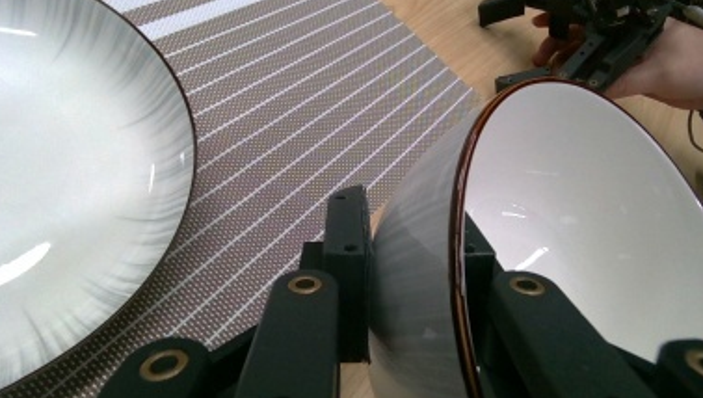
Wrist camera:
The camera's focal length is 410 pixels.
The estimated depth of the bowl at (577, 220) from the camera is 17.2cm.
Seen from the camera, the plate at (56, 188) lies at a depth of 16.6cm.
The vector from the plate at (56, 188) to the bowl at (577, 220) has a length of 21.9cm.
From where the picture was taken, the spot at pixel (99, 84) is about 18.5cm away.
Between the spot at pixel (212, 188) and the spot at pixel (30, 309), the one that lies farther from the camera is the spot at pixel (212, 188).
